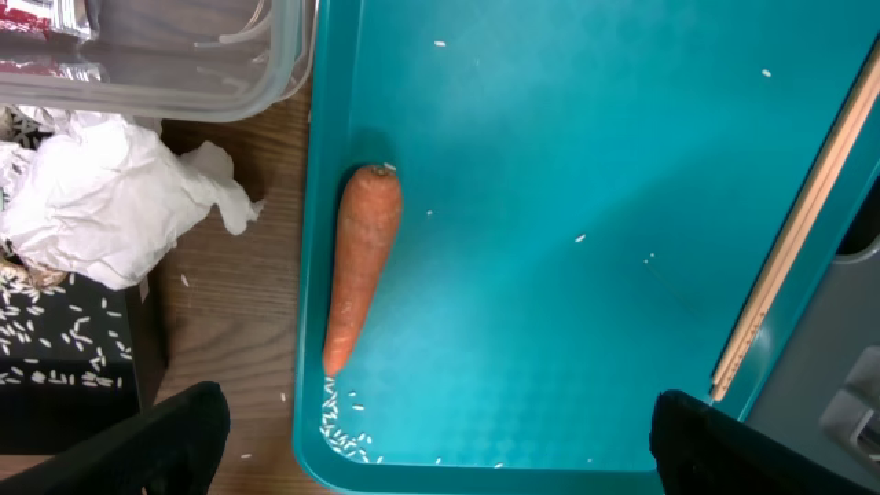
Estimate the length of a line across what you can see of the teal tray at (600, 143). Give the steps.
Physical size ≈ 27.4 cm
Opposite edges: (303, 246), (770, 246)
Size in the image = 770 − 303 = 467 px
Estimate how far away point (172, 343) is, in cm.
26.0
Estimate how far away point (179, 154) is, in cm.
21.6
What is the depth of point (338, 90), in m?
0.208
